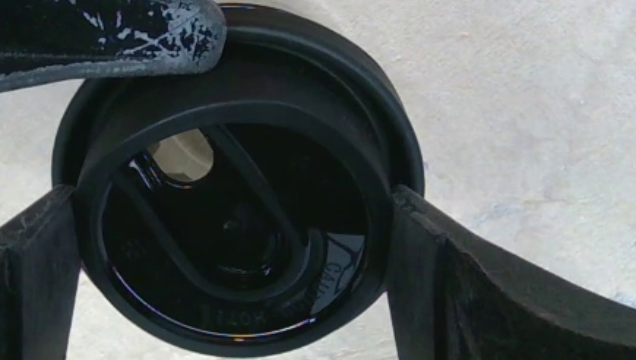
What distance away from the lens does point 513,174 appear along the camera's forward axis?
258mm

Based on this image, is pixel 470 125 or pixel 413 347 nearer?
pixel 413 347

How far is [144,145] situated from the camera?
121mm

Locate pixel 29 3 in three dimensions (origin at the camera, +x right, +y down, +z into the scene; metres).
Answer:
(-0.046, -0.028, 0.095)

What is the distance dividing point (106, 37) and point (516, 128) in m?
0.182

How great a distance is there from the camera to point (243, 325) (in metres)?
0.158

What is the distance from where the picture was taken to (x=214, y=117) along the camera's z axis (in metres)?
0.120

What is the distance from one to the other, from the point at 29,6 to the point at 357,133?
2.63 inches

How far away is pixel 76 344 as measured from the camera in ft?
0.935

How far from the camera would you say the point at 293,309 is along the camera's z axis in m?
0.156

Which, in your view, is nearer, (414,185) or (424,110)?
(414,185)

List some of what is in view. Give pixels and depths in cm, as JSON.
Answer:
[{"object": "round black lid", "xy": [237, 211], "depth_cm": 14.4}]

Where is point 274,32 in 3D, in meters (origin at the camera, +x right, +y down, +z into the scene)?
(-0.009, -0.030, 0.126)

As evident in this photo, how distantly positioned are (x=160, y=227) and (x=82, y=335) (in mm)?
170

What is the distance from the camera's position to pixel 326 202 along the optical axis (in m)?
0.141

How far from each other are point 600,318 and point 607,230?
0.210 m

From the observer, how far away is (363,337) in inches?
11.39

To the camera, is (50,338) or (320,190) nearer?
(50,338)
